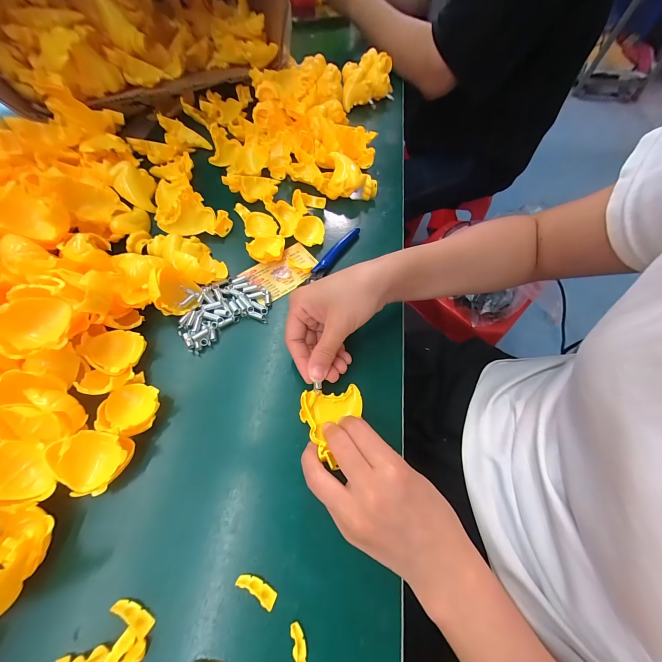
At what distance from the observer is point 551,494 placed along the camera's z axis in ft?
0.731

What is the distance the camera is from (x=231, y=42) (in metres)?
0.449

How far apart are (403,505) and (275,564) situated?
0.109 metres

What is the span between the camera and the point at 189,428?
0.812 feet

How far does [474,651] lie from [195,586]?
186 mm

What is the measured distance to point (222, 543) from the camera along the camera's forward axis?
208mm

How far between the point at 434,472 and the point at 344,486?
0.534 feet

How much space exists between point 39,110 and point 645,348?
2.105 ft

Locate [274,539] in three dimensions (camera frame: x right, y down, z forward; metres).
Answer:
(-0.043, 0.157, 0.211)

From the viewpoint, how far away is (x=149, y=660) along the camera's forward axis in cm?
18.0

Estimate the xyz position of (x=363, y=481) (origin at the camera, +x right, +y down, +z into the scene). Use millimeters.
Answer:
(21, 98, 182)

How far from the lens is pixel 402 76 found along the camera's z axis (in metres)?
0.568

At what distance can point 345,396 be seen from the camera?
10.27 inches

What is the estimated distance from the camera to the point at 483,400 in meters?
0.324

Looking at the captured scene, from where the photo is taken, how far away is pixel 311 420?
0.245 metres

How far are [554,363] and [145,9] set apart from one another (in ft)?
2.613

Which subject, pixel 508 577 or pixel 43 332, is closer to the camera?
pixel 43 332

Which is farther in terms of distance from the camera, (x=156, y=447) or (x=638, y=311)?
(x=156, y=447)

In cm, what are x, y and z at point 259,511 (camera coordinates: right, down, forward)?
(-5.6, 14.1, 21.9)

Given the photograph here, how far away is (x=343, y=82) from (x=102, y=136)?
40.3 cm

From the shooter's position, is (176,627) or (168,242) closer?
(176,627)

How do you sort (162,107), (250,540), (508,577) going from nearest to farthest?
(250,540) < (508,577) < (162,107)

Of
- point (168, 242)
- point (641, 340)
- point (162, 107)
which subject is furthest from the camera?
point (162, 107)
